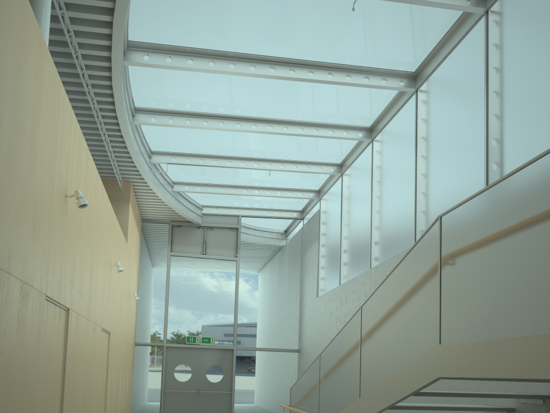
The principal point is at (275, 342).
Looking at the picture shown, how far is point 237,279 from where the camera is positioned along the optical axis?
13.4m

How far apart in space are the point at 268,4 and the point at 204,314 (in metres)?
8.44

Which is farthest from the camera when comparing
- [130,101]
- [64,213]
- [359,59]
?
[130,101]

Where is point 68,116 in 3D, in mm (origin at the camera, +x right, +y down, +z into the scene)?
(-2113, -2312, 4668)

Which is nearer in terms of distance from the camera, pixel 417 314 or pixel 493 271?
pixel 493 271

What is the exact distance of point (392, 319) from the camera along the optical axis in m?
4.27

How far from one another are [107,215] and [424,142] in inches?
199

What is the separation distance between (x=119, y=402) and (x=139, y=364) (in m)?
2.97

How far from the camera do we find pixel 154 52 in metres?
6.45

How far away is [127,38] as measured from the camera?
20.4 feet

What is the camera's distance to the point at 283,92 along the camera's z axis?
25.0 ft

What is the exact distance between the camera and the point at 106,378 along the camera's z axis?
26.4 ft

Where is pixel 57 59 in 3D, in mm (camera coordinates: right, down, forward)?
(-2809, -3649, 5885)

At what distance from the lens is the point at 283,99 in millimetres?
7845

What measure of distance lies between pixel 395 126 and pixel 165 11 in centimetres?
417

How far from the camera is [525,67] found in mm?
4924

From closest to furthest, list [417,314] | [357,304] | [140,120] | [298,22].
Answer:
[417,314], [298,22], [140,120], [357,304]

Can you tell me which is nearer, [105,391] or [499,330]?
[499,330]

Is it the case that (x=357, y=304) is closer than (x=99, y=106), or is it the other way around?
(x=99, y=106)

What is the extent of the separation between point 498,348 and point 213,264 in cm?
1122

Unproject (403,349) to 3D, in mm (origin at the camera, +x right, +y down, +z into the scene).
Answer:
(1134, 53, 4023)

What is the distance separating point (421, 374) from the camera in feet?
12.0

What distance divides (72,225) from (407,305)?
145 inches
